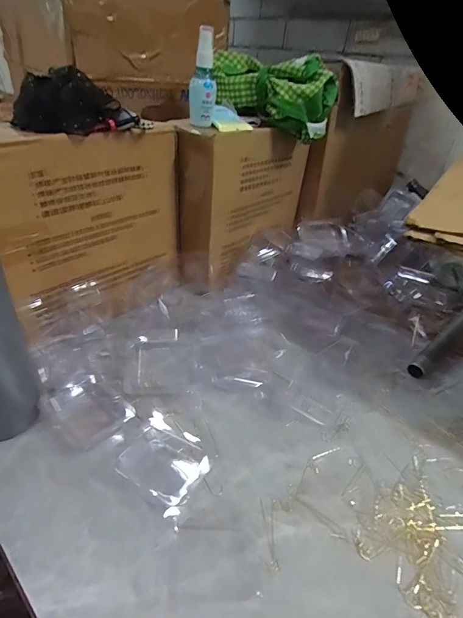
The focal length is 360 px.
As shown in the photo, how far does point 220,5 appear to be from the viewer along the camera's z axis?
0.691 meters

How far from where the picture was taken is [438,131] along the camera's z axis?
865 mm

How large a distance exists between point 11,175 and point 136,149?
0.175 metres

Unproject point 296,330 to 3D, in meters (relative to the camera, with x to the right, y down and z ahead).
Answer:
(0.106, 0.034, 0.588)

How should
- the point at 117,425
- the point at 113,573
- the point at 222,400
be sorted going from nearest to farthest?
1. the point at 113,573
2. the point at 117,425
3. the point at 222,400

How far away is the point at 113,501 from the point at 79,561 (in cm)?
5.3

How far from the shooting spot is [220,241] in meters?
0.623

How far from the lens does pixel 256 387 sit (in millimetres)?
485

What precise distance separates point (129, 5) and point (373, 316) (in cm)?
66.0

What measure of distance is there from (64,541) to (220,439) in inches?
6.84

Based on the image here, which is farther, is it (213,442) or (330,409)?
(330,409)

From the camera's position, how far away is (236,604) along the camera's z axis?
292 mm

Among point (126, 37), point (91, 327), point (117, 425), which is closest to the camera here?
point (117, 425)

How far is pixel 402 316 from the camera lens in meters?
0.626

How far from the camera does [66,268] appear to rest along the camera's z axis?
19.35 inches

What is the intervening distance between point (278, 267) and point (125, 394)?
33.6cm

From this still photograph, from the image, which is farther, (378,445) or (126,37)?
(126,37)

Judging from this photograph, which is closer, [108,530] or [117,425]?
[108,530]

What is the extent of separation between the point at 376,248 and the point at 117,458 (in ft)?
2.037

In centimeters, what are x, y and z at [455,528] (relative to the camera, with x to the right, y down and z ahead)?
(22.0, 21.4, 35.6)

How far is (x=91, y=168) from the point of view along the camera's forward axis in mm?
455

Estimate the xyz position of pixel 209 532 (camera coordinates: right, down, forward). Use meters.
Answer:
(-0.020, 0.206, 0.336)

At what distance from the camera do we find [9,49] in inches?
31.13
